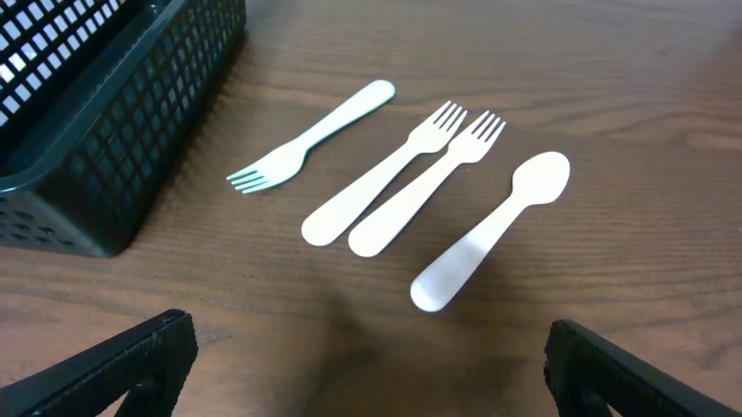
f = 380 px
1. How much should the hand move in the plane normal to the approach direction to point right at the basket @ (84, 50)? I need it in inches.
The alignment correction needed for the basket @ (84, 50) in the gripper frame is 8.8 in to the left and 2.4 in up.
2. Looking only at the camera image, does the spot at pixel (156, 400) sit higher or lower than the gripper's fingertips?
In the camera image, the spot at pixel (156, 400) appears lower than the gripper's fingertips.
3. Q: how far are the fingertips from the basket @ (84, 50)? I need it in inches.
13.3 in, roughly.
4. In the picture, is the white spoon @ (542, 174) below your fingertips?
No.
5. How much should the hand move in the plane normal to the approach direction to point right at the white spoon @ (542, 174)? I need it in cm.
It's 12.7 cm to the right and 2.1 cm down.
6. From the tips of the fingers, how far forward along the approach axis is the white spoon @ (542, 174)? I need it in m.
0.190 m or so.
